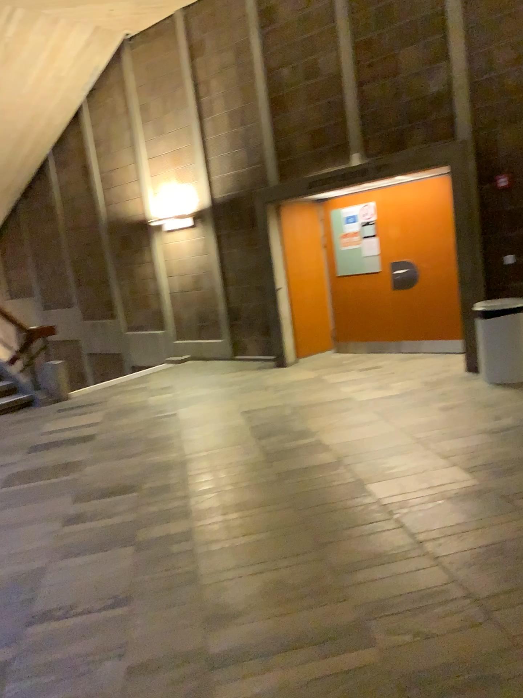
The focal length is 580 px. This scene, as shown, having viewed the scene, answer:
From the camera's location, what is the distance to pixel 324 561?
8.87ft

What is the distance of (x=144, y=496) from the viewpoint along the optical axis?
12.3 ft

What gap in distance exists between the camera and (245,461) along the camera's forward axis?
417 centimetres

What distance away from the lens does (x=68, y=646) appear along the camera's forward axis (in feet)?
7.59

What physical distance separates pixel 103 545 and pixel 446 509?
1856 mm

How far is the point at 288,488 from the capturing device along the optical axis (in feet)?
11.8

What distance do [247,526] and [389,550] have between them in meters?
0.80

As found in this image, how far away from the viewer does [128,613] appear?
8.16ft

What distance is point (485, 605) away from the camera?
2246mm

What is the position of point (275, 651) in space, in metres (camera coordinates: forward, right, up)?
(2.13, 0.05, -1.14)

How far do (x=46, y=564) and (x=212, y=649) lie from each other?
1.24 metres

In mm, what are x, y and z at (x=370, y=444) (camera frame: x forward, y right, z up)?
(4195, 799, -747)

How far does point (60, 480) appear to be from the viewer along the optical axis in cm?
425

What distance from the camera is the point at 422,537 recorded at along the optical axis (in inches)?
111

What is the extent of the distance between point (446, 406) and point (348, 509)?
203cm

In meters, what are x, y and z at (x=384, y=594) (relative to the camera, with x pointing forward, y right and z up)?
(2.39, 0.51, -1.05)
